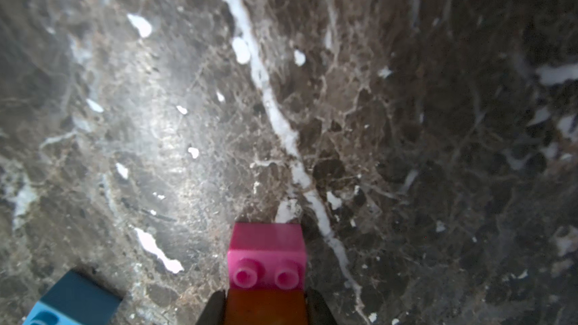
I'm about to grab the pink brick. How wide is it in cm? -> The pink brick has a width of 3.1 cm.
